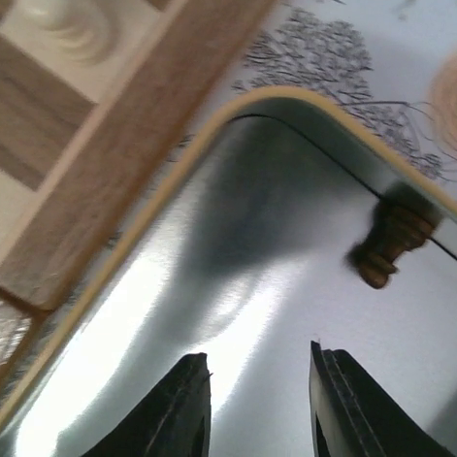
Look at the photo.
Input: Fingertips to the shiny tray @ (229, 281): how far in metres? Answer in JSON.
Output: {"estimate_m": 0.054}
